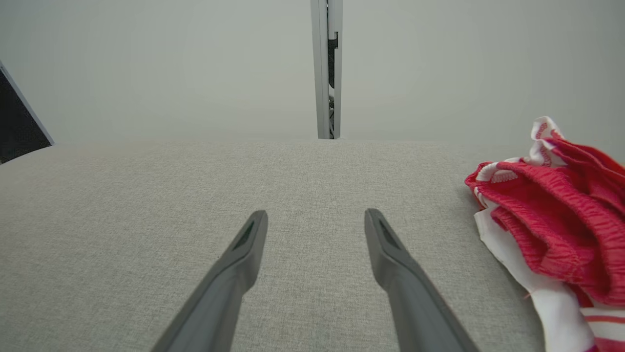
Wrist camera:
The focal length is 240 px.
Question: What's the range from the camera to pixel (432, 172)?
Answer: About 29.7 cm from the camera.

Question: How far is pixel (279, 199) from where the picture was taken?
Answer: It's 26.1 cm away.

Question: Which one's further back, pixel (61, 210) or pixel (454, 35)?
Answer: I'd go with pixel (454, 35).

Question: Which is closer to where the photo was taken from, pixel (480, 123) or pixel (549, 216)?
Answer: That's pixel (549, 216).

Question: So how far away from us is pixel (343, 236) in this picture?
Answer: Approximately 21.4 cm.

Question: dist pixel (480, 123) to pixel (454, 35)?
Answer: I'd say 23.0 cm.

Question: How far off is pixel (61, 210) from pixel (549, 216)?
Answer: That's roughly 47.2 cm.

